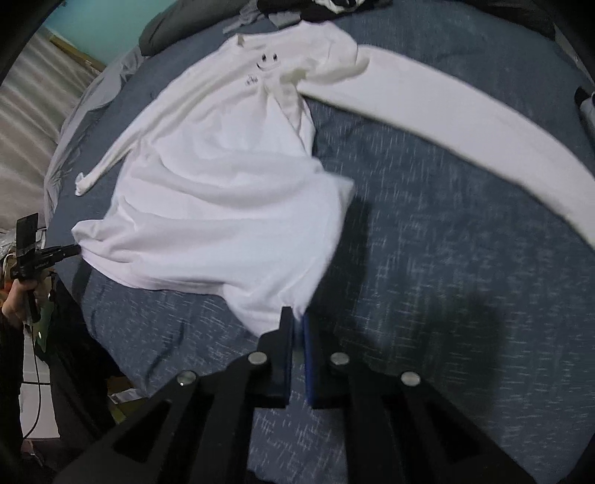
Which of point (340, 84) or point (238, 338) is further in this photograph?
point (340, 84)

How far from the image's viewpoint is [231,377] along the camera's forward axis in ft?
0.237

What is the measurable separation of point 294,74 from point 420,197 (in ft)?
0.791

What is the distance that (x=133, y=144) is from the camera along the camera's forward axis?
14.33 inches

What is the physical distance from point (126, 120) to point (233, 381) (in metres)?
0.806

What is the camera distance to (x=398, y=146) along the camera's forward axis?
196 mm

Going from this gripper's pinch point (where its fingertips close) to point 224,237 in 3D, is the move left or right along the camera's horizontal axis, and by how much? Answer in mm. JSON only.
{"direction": "left", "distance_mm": 70}

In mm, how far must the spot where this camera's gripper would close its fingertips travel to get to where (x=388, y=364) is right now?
81

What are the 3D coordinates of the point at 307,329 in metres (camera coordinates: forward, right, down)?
(0.109, 0.005, 0.036)

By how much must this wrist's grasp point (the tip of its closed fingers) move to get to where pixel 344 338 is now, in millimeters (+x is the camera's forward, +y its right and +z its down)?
(36, 35, 26)

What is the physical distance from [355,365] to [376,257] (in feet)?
0.364

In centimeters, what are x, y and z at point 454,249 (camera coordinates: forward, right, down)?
(15.1, 12.6, -0.6)

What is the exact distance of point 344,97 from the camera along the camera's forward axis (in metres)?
0.223

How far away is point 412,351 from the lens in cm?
14.3

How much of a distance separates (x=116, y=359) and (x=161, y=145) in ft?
1.203

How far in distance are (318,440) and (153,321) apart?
0.232m

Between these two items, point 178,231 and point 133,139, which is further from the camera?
point 133,139

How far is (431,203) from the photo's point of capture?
6.66 inches

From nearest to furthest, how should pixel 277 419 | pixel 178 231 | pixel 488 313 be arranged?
pixel 488 313, pixel 277 419, pixel 178 231

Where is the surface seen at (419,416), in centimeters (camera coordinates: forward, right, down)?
(5.2, 3.9, 5.1)

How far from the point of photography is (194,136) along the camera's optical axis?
11.40 inches

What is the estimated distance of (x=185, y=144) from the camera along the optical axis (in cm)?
29.1

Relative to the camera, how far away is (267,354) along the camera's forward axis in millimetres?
89

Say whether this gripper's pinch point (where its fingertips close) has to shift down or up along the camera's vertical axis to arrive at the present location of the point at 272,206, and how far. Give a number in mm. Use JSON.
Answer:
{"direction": "up", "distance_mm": 82}

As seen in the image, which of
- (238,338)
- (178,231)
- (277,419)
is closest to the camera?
(277,419)

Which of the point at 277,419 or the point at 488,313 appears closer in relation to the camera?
the point at 488,313

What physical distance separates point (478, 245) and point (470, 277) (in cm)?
2.9
